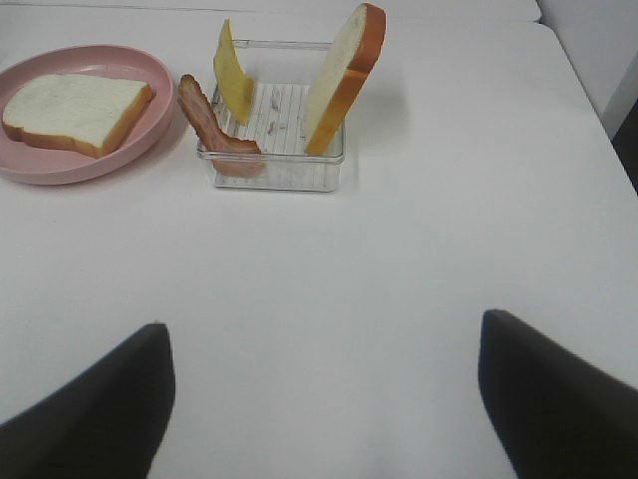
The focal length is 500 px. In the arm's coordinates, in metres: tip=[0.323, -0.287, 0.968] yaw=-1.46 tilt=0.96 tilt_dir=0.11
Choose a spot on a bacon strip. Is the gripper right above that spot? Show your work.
Bacon strip: at (191, 99)
Spot straight below the gripper: below the picture
Offset right in the picture: about -0.104 m
Offset up in the picture: about 0.291 m
Picture right, in the arm's axes = (cos(yaw), sin(yaw)) = (cos(-1.46), sin(-1.46)) = (0.111, -0.994)
Picture up, in the arm's axes = (-sin(yaw), cos(yaw)) = (0.994, 0.111)
Move = offset right * picture right + offset up * picture up = -0.104 * (0.111, -0.994) + 0.291 * (0.994, 0.111) = (0.278, 0.136) m
Target = tip + move = (0.323, -0.287) + (0.278, 0.136) = (0.601, -0.151) m
Distance to move = sqrt(0.278^2 + 0.136^2) = 0.309 m
Lined up (within 0.02 m)? 0.309 >= 0.02, so no
